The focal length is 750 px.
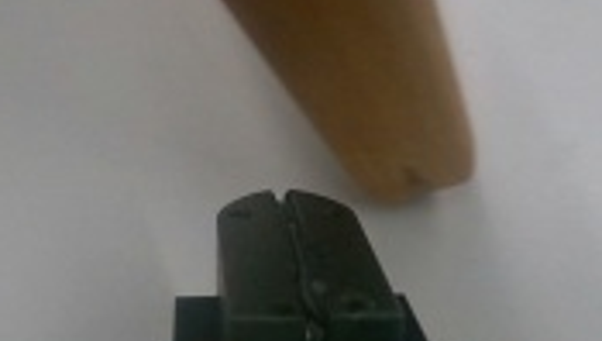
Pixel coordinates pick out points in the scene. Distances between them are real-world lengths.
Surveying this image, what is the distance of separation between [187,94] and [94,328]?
5.3 cm

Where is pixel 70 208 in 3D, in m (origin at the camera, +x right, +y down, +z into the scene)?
(-0.045, 0.007, 0.143)

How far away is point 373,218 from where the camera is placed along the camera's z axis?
0.145 meters

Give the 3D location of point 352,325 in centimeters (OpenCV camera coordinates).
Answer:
(0.5, 1.6, 7.6)

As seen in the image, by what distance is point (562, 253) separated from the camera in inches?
6.11

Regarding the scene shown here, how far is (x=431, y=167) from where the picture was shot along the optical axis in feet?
0.430

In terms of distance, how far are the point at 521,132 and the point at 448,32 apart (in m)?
0.028

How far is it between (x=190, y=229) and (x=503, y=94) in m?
0.075

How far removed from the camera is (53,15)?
16.0 centimetres

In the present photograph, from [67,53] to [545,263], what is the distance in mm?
107

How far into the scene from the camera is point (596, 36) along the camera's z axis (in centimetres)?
17.9

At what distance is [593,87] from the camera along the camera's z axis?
6.79 inches

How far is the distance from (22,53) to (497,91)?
0.103 metres

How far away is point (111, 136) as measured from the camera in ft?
0.494

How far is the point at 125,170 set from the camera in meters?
0.148

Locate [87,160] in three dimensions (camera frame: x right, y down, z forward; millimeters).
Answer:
(-43, -2, 147)

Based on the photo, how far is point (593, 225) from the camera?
0.159m

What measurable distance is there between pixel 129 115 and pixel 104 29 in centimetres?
2.2
